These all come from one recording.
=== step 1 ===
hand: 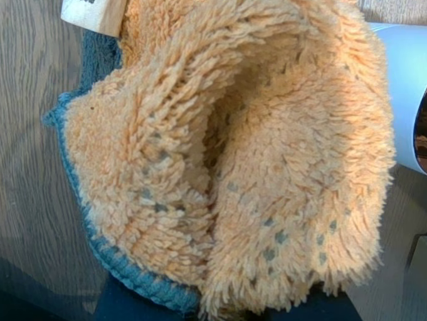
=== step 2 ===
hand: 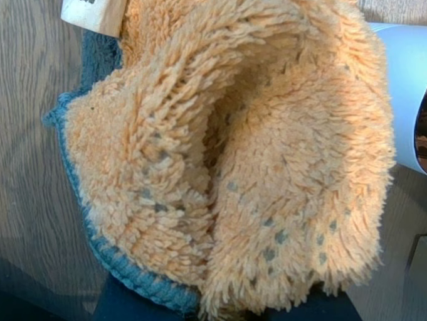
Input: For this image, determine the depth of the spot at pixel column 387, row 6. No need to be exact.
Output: 37 centimetres
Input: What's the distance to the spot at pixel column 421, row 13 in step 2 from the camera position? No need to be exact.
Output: 38 centimetres
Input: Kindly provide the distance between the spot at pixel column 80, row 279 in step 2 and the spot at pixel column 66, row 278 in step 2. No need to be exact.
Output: 2 centimetres
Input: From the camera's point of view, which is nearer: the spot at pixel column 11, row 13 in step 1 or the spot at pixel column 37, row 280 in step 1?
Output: the spot at pixel column 11, row 13 in step 1
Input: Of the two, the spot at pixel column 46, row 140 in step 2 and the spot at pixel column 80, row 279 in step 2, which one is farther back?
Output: the spot at pixel column 80, row 279 in step 2
